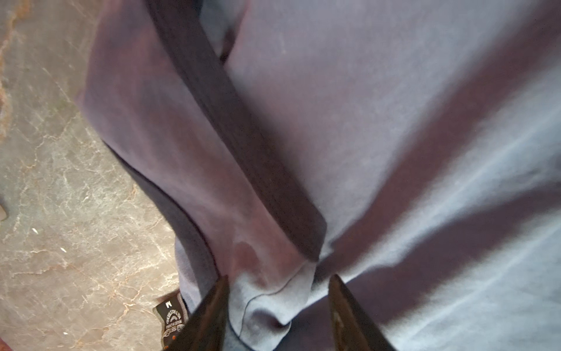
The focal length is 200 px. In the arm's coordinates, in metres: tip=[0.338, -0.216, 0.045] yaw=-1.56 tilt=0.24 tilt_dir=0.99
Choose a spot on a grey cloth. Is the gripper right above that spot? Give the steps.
Grey cloth: at (404, 100)
Spot straight below the gripper: (287, 248)
Error right in the picture ~ 0.048 m
Error up in the picture ~ 0.079 m
Picture right, in the arm's axes = (cos(yaw), sin(yaw)) = (cos(-1.56), sin(-1.56)) = (0.011, -1.000)
Picture up, in the arm's axes = (-sin(yaw), cos(yaw)) = (1.000, 0.011)
Move = error right * picture right + error up * picture up = 0.048 * (0.011, -1.000) + 0.079 * (1.000, 0.011) = (0.080, -0.047) m
Goal = tip + move = (0.338, -0.216) + (0.080, -0.047) = (0.418, -0.263) m
Length of the move = sqrt(0.080**2 + (-0.047)**2) = 0.093 m
Lined up (within 0.02 m)? 0.093 >= 0.02, so no
